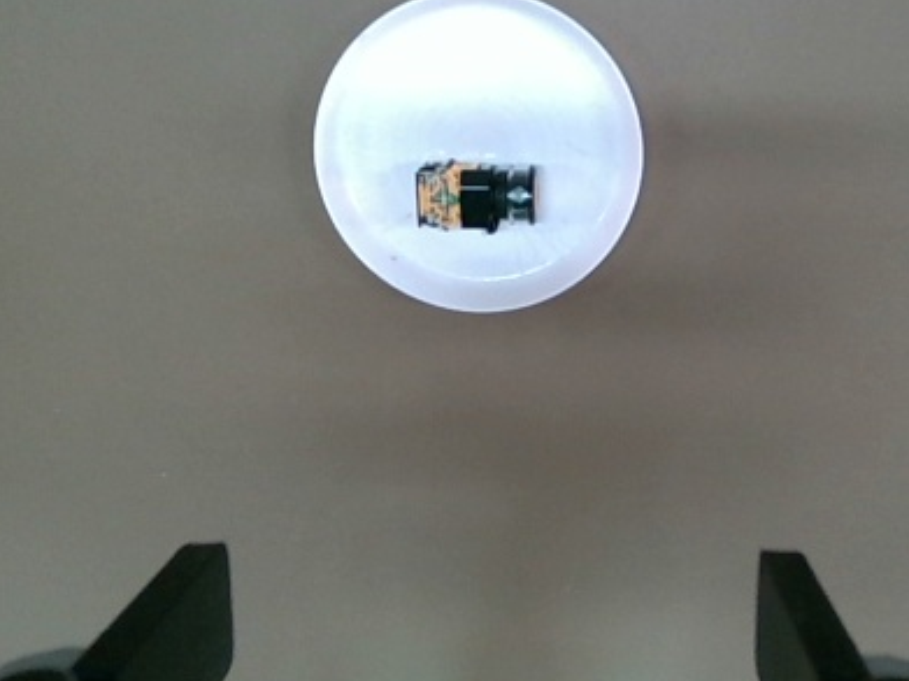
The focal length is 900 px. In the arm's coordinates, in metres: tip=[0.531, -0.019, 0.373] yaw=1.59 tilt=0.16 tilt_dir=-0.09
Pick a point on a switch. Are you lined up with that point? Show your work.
Switch: pixel (475, 194)
Where the gripper would land: (547, 172)
Error right in the picture ≈ -0.039 m
Error up in the picture ≈ -0.007 m
Picture right, in the arm's axes = (cos(yaw), sin(yaw)) = (cos(1.59), sin(1.59)) = (-0.019, 1.000)
Picture up, in the arm's axes = (-sin(yaw), cos(yaw)) = (-1.000, -0.019)
Move = error right · picture right + error up · picture up = -0.039 · (-0.019, 1.000) + (-0.007) · (-1.000, -0.019) = (0.008, -0.039) m
Goal = tip + move = (0.531, -0.019) + (0.008, -0.039) = (0.539, -0.058) m
Distance to move = √(0.008² + (-0.039)²) = 0.040 m
Lined up (within 0.02 m)? 0.040 ≥ 0.02, so no
